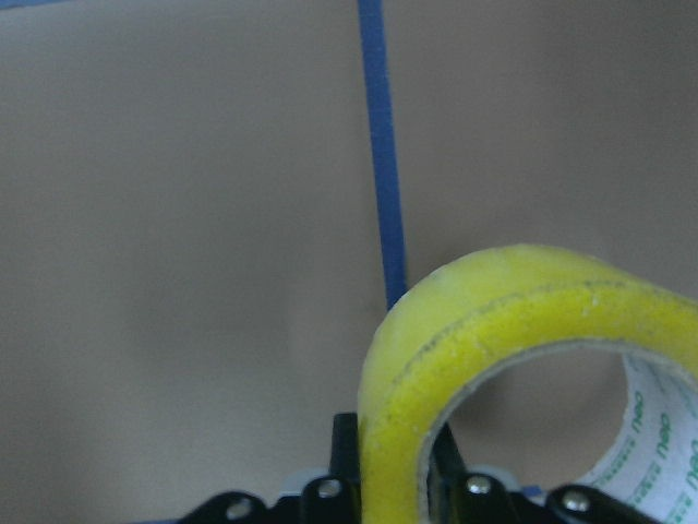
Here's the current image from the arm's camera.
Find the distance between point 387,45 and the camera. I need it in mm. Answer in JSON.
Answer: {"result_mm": 208}
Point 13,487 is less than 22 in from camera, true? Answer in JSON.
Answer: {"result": true}
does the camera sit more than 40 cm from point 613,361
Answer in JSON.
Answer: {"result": false}
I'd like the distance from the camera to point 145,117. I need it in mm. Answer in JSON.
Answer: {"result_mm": 213}
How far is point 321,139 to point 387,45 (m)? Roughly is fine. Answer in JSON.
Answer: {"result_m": 0.05}
